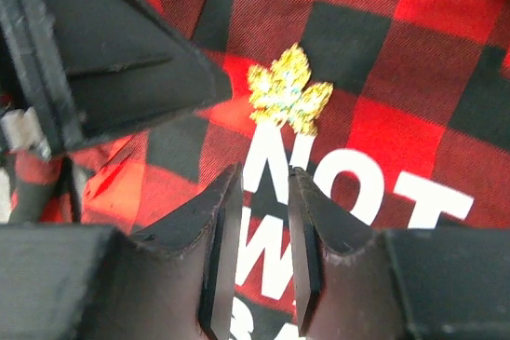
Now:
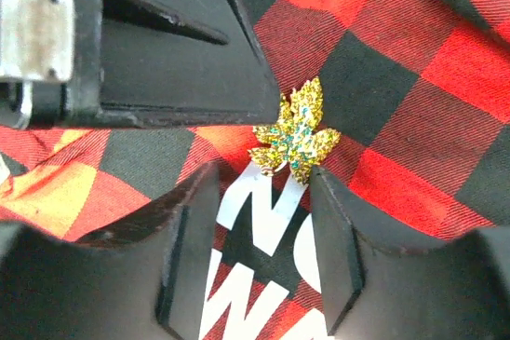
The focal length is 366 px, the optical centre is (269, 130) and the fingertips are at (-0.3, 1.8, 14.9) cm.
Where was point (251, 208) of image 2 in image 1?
[270, 172]
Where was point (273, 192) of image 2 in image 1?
[283, 150]
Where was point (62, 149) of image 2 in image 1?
[117, 152]
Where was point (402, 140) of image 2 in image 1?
[388, 81]
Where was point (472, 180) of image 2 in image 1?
[461, 106]
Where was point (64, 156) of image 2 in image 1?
[119, 157]
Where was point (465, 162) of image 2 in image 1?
[452, 90]
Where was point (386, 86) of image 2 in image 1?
[364, 34]
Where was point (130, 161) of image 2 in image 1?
[167, 152]
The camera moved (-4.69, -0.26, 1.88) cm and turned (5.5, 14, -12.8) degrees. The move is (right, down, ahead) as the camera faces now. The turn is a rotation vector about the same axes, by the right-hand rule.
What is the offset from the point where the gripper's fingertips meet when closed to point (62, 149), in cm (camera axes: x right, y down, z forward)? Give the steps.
Same point in image 1: (117, 152)
Lens distortion: small
Corrected for the turn = (117, 152) rotated by (-5.5, -14, 12.8) degrees = (-9, 143)
Parallax in x = -9 - 62 = -71 px
Pixels from centre = -9 - 269 = -278 px
Depth = (focal length × move right - pixels from centre × move ahead) / parallax = (366 × (-4.69) - (-278) × 1.88) / (-71) = (-1716.54 - (-522.64)) / (-71) = -1193.9 / (-71) = 16.8 cm
Right of the camera = (x - centre x) × depth / focal length = (62 - 269) × 16.8 / 366 = -9.5 cm
Down from the camera = (y - centre y) × depth / focal length = (149 - 130) × 16.8 / 366 = 0.9 cm
Offset = (right, down, depth) - fingertips = (-9.5, 0.9, 16.8) - (-0.3, 1.8, 14.9) = (-9.2, -0.9, 1.9) cm
If I closed now, would that point be between the fingertips? no
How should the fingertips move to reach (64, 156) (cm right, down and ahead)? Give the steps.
Same point in image 1: (119, 157)
Lens distortion: small
Corrected for the turn = (119, 157) rotated by (-5.5, -14, 12.8) degrees = (-8, 149)
Parallax in x = -8 - 64 = -72 px
Pixels from centre = -8 - 269 = -277 px
Depth = (focal length × move right - pixels from centre × move ahead) / parallax = (366 × (-4.69) - (-277) × 1.88) / (-72) = (-1716.54 - (-520.76)) / (-72) = -1195.78 / (-72) = 16.6 cm
Right of the camera = (x - centre x) × depth / focal length = (64 - 269) × 16.6 / 366 = -9.3 cm
Down from the camera = (y - centre y) × depth / focal length = (156 - 130) × 16.6 / 366 = 1.2 cm
Offset = (right, down, depth) - fingertips = (-9.3, 1.2, 16.6) - (-0.3, 1.8, 14.9) = (-9.0, -0.6, 1.7) cm
If I closed now, would that point be between the fingertips? no
